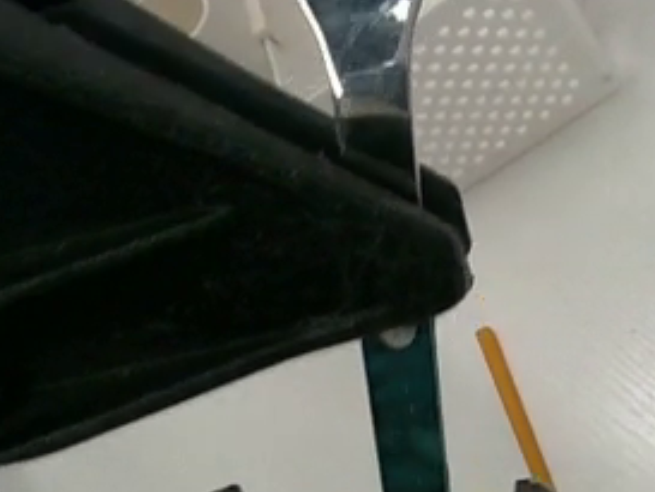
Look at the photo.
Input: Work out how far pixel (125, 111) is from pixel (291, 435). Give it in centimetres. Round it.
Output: About 35 centimeters apart.
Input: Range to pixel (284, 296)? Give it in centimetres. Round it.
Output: The camera is 13 centimeters from pixel (284, 296).
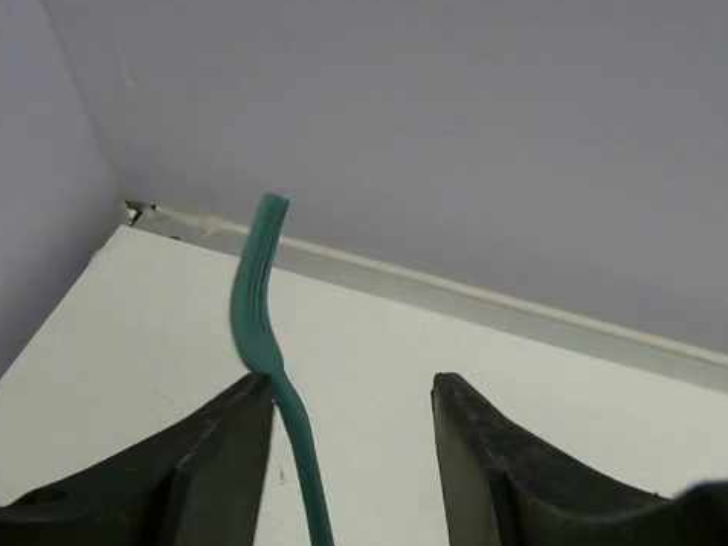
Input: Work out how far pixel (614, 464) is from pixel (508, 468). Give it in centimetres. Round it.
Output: About 29 centimeters apart.
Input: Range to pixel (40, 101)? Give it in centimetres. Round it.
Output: The camera is 38 centimeters from pixel (40, 101).
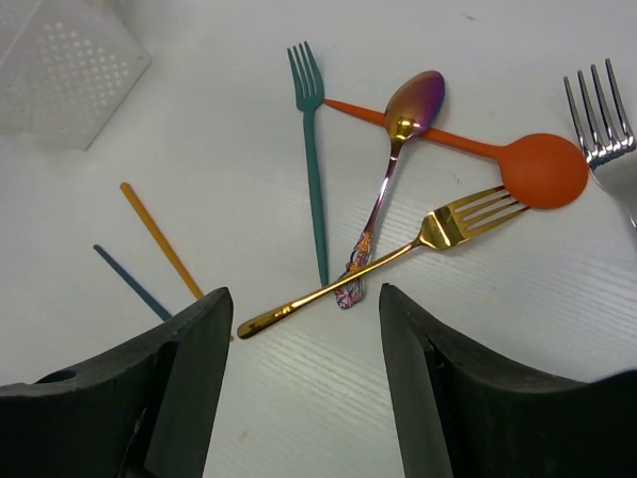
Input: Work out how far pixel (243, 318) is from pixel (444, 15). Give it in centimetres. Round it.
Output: About 25 centimeters apart.
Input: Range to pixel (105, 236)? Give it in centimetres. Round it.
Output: The camera is 39 centimeters from pixel (105, 236).
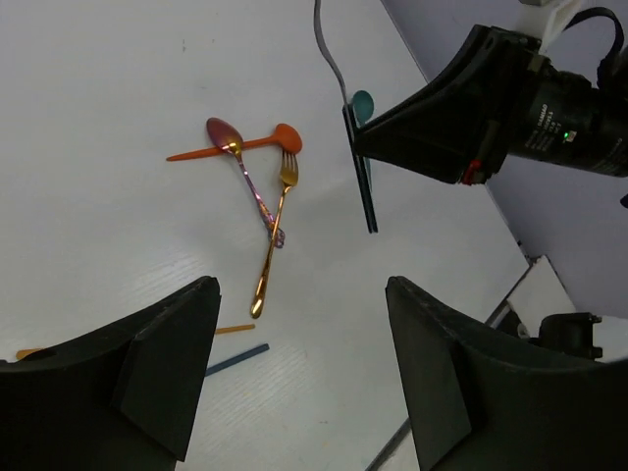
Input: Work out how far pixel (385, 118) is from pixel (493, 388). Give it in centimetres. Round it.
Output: About 25 centimeters apart.
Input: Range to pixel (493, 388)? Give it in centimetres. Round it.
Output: The camera is 6 centimeters from pixel (493, 388).
